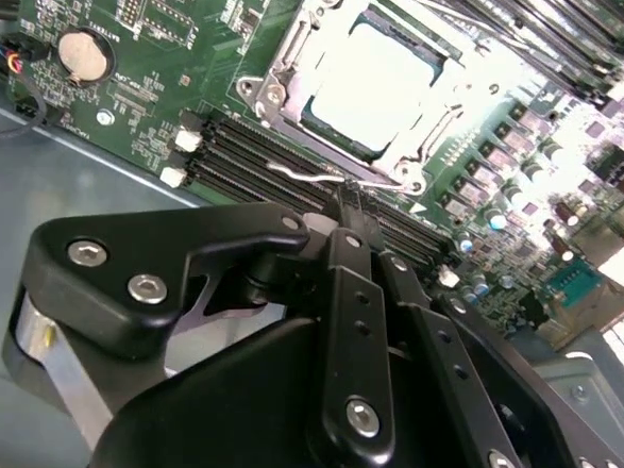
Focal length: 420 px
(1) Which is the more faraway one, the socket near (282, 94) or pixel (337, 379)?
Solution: The socket near (282, 94)
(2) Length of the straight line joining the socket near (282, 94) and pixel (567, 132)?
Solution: 13.3 cm
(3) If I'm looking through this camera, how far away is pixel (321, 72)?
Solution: 17.8 cm
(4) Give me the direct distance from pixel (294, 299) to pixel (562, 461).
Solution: 6.7 cm
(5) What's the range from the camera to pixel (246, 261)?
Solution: 10.4 cm
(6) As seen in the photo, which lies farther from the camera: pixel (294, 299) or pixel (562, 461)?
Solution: Pixel (294, 299)
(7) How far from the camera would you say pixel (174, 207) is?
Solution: 20.9 cm
